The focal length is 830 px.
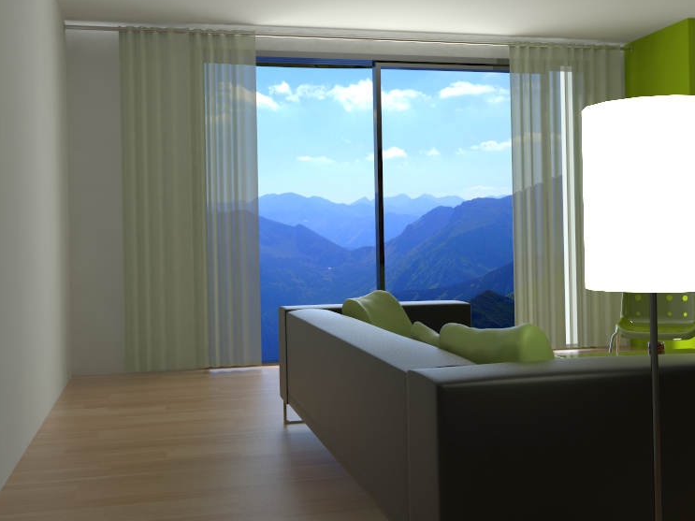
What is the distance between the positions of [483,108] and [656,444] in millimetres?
11486

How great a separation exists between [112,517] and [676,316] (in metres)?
3.58

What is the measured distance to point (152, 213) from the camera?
623 cm

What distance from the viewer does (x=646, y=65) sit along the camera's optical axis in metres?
6.89

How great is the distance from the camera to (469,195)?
42.4 ft

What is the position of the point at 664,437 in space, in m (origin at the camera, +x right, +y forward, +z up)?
(0.79, 2.09, -0.44)

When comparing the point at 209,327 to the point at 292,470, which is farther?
the point at 209,327

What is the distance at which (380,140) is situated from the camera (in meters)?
6.76

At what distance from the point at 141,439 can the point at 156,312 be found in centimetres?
217

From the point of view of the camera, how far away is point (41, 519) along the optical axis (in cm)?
297

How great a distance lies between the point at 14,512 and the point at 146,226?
3344 mm

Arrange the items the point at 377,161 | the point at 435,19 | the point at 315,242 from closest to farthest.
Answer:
the point at 435,19
the point at 377,161
the point at 315,242

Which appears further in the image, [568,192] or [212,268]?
[568,192]

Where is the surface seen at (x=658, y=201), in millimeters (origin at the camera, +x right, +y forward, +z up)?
(627, 1665, 119)

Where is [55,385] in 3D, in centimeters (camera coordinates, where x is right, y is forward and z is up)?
(-182, 520, -78)

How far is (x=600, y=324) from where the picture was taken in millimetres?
7056

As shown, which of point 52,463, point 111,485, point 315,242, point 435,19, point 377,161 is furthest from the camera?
point 315,242

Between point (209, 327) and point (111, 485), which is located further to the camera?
point (209, 327)

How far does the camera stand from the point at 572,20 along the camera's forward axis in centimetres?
634

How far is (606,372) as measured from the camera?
2066mm

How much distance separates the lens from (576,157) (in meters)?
6.97

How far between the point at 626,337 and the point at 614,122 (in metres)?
3.34

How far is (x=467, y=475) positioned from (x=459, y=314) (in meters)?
2.49
